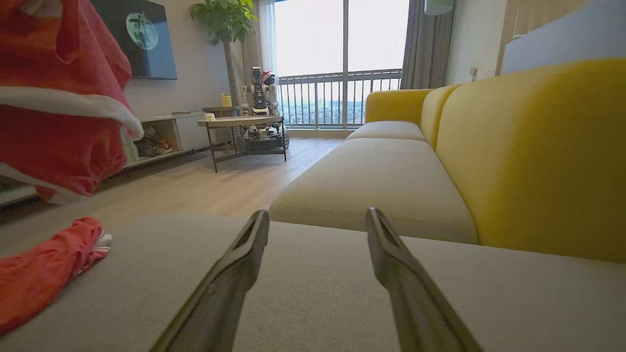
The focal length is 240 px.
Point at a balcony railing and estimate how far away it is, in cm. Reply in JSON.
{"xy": [318, 105], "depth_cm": 349.2}
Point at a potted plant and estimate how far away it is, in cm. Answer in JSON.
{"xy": [227, 16], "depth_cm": 264.9}
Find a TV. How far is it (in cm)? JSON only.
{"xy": [133, 17], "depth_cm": 199.2}
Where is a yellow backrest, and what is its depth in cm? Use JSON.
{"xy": [531, 141], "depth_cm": 41.4}
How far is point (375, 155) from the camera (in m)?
1.054
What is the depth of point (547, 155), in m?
0.396
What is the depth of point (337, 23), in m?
3.129
